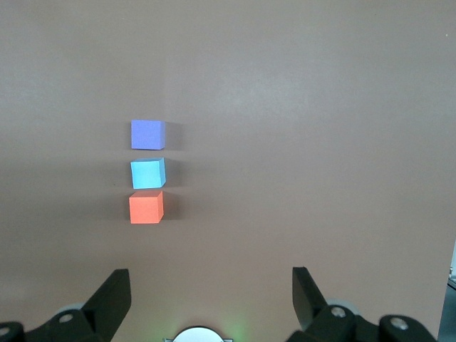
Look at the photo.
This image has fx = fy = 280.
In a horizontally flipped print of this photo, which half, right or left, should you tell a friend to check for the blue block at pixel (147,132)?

Right.

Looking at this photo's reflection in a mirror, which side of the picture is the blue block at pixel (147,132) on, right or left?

Right.

